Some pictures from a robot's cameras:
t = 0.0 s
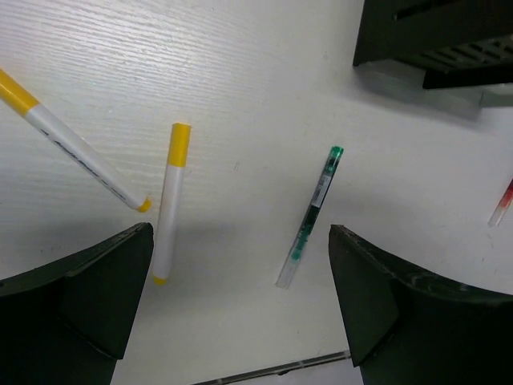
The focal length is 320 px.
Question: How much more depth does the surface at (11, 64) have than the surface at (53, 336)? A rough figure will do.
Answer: Around 10 cm deeper.

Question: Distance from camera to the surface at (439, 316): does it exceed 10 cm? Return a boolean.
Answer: false

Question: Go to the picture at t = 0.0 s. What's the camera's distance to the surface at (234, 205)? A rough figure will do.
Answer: Roughly 26 cm from the viewpoint.

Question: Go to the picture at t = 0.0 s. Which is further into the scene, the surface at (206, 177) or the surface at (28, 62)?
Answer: The surface at (206, 177) is farther.

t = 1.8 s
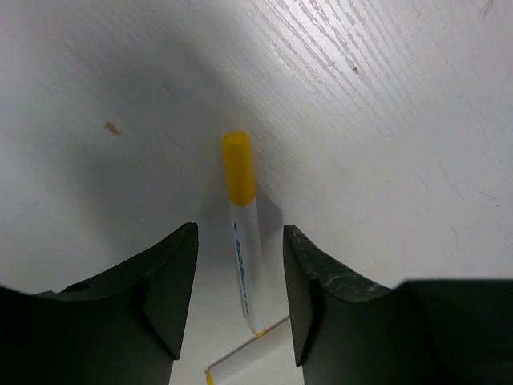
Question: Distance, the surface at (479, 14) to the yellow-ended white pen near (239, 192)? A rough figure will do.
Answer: That's roughly 12 cm.

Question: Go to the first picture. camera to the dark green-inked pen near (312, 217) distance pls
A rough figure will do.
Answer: It's about 29 cm away.

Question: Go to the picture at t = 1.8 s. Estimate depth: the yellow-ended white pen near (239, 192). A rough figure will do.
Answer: Roughly 14 cm.

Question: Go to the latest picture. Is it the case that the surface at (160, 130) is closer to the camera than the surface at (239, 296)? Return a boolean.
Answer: true

